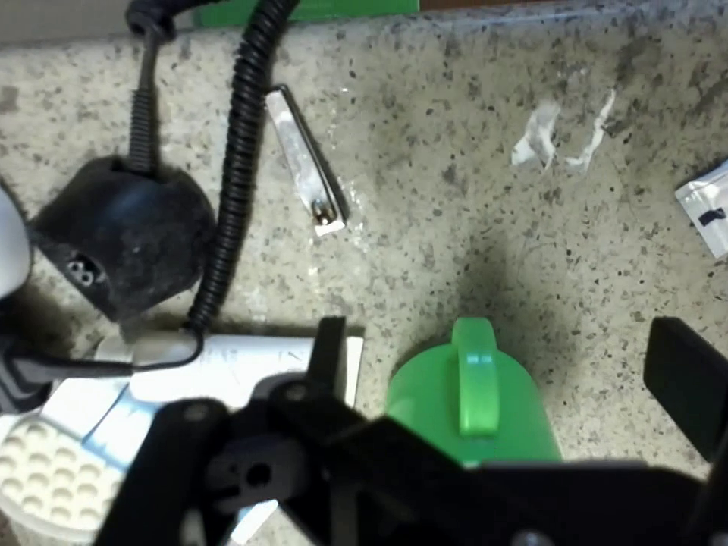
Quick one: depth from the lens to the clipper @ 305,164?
214 mm.
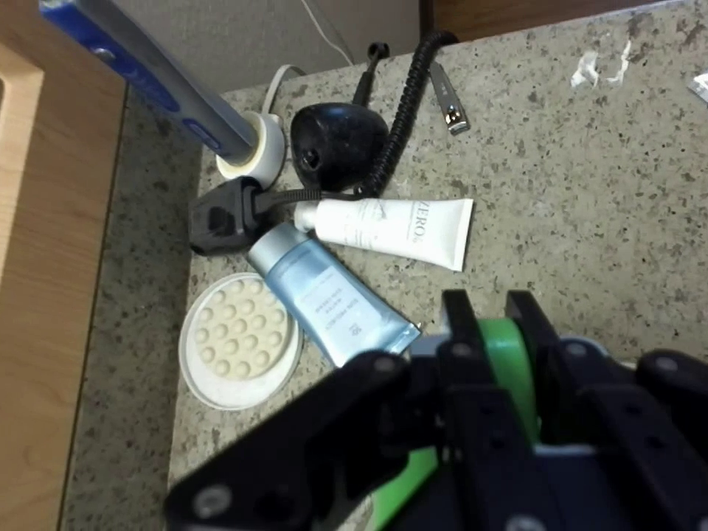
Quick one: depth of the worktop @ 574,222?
314 mm.
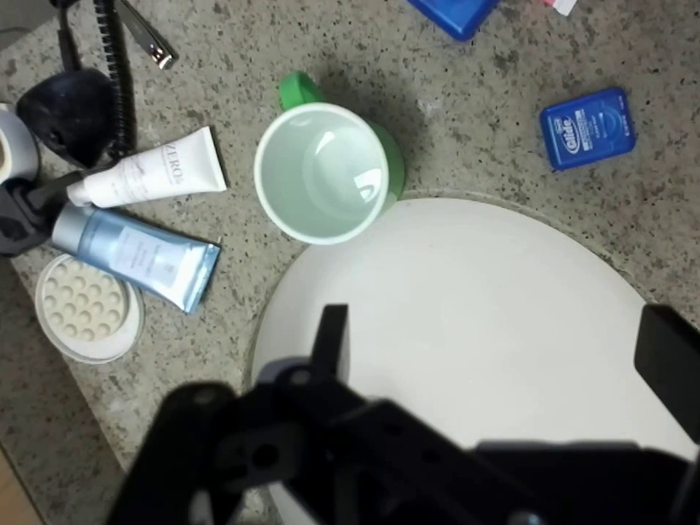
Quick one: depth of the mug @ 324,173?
353 mm.
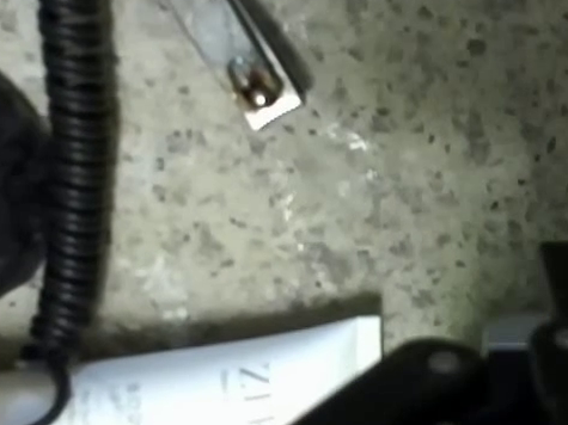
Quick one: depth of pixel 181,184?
201 mm.
